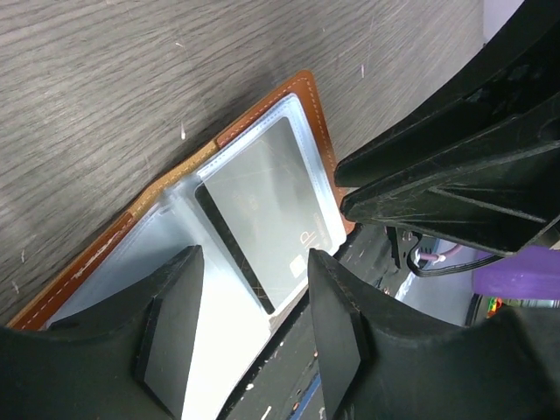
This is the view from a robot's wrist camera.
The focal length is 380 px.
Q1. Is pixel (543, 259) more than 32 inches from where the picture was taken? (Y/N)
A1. N.

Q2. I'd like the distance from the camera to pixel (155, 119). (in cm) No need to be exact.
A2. 14 centimetres.

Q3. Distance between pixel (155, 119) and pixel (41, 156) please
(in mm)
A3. 42 millimetres.

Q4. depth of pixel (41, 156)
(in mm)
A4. 107 millimetres.

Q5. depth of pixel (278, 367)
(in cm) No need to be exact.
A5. 22 centimetres.

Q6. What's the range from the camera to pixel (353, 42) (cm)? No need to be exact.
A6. 24 centimetres.

